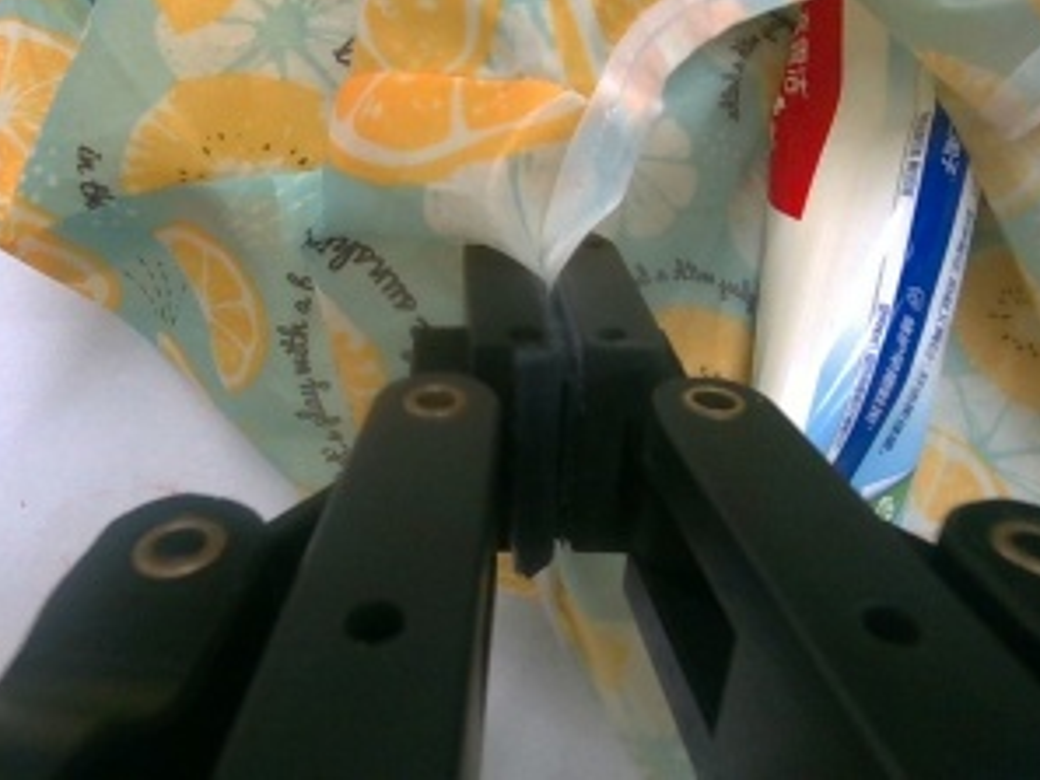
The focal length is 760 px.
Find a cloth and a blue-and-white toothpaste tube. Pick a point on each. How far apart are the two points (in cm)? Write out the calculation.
Cloth: pixel (292, 110), depth ≈ 12.9 cm
Blue-and-white toothpaste tube: pixel (873, 197), depth ≈ 14.2 cm
Gap in the image plane ≈ 10.6 cm
Depth gap = 14.2 − 12.9 = 1.3 cm
Total distance = √(gap in the image plane² + depth gap²) = √(10.6² + 1.3²) = 10.7 cm
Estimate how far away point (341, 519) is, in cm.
6.4
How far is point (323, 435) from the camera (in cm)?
15.0
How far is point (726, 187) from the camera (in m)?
0.15
